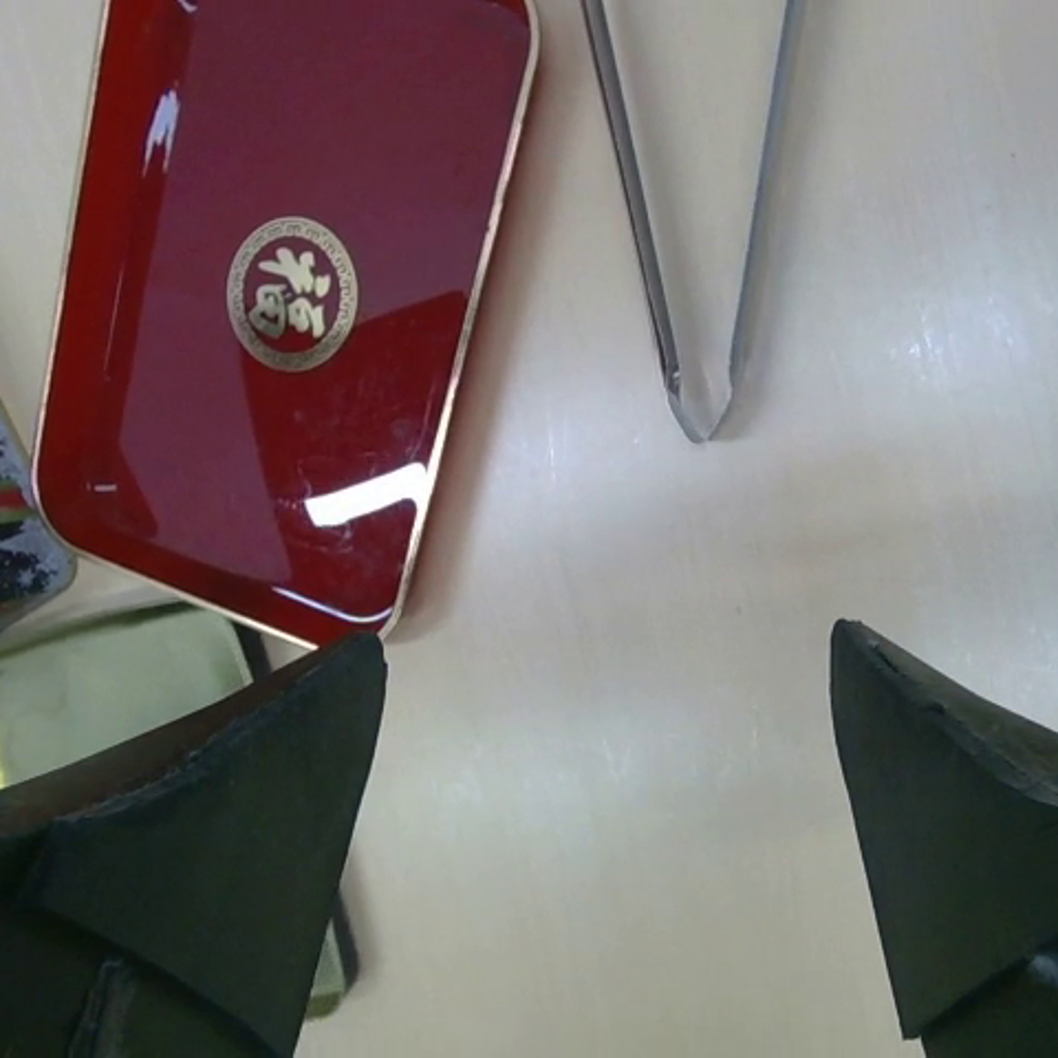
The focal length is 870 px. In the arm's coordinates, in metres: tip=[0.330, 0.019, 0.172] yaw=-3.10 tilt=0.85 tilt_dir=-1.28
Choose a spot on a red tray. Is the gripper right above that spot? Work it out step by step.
Red tray: pixel (300, 164)
Going straight down, the gripper lands at: (739, 568)
Gap right in the picture: about -0.156 m
Gap up in the picture: about 0.145 m
Picture right, in the arm's axes = (cos(yaw), sin(yaw)) = (cos(-3.10), sin(-3.10)) = (-0.999, -0.042)
Picture up, in the arm's axes = (-sin(yaw), cos(yaw)) = (0.042, -0.999)
Move = gap right * picture right + gap up * picture up = -0.156 * (-0.999, -0.042) + 0.145 * (0.042, -0.999) = (0.162, -0.138) m
Target = tip + move = (0.330, 0.019) + (0.162, -0.138) = (0.492, -0.119) m
Length of the move = sqrt(0.162^2 + (-0.138)^2) = 0.213 m
Lined up (within 0.02 m)? 0.213 >= 0.02, so no
